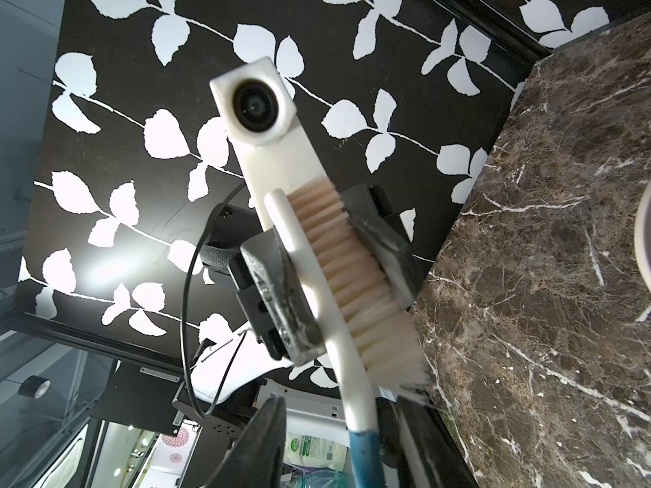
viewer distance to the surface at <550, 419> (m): 0.34
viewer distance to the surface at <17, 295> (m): 0.66
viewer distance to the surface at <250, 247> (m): 0.12
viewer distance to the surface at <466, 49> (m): 0.63
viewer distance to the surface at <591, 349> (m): 0.32
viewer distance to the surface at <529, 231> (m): 0.47
